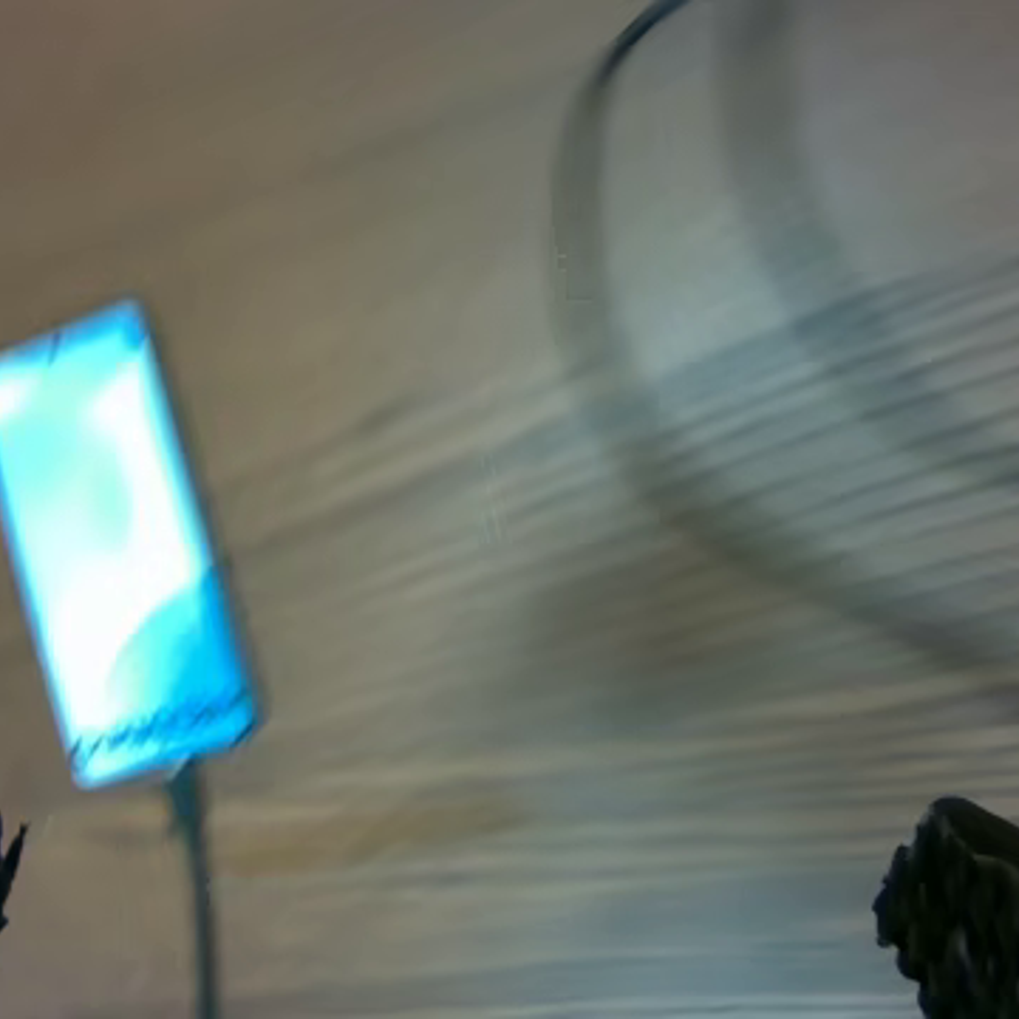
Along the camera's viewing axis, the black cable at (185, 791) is 13.0 in out.
